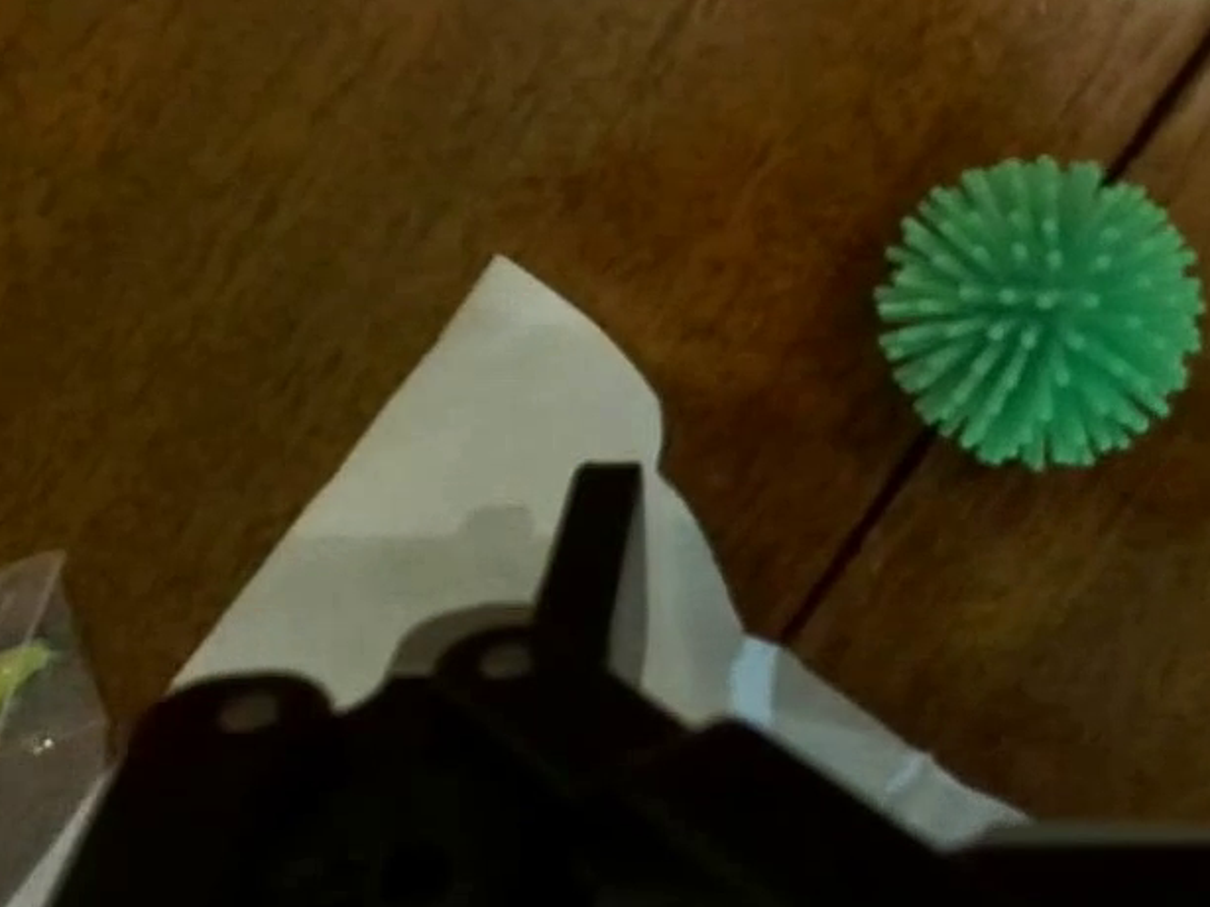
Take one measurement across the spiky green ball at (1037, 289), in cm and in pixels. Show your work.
Physical size ≈ 3.6 cm
Edges: (1026, 159), (1054, 469)
Size in the image = √((1054 − 1026)² + (469 − 159)²) = 311 px
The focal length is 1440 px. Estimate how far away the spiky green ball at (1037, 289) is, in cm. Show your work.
Distance = focal length × physical size ÷ size in the image = 1440 × 3.6 ÷ 311 = 16.7 cm
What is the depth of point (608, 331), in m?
0.19
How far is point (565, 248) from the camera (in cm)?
19.3
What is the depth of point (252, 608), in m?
0.19
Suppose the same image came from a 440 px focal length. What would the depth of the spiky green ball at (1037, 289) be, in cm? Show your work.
Distance = focal length × physical size ÷ size in the image = 440 × 3.6 ÷ 311 = 5.1 cm
